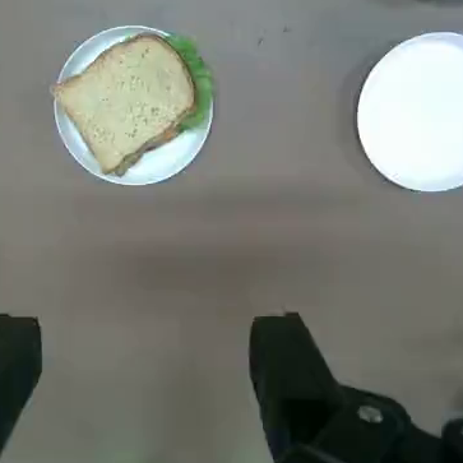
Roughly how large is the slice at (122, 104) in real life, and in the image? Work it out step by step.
Actual span ≈ 13.7 cm
Opposite edges: (81, 134), (183, 62)
Apparent span = √((183 - 81)² + (134 - 62)²) = 125 px
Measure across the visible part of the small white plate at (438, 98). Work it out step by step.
Actual span ≈ 18.3 cm
Opposite edges: (436, 33), (436, 190)
Apparent span = 190 - 33 = 157 px
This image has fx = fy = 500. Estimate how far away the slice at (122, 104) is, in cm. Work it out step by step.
Distance = focal length · actual span / apparent span = 500 · 13.7 / 125 = 54.8 cm
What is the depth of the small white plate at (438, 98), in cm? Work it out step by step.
Distance = focal length · actual span / apparent span = 500 · 18.3 / 157 = 58.3 cm
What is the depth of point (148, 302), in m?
0.63
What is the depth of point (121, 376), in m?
0.65
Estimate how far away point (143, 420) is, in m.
0.65
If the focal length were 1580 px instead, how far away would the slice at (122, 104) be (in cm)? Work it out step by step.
Distance = focal length · actual span / apparent span = 1580 · 13.7 / 125 = 173.2 cm
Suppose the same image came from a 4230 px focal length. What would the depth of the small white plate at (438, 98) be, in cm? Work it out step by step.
Distance = focal length · actual span / apparent span = 4230 · 18.3 / 157 = 493.1 cm
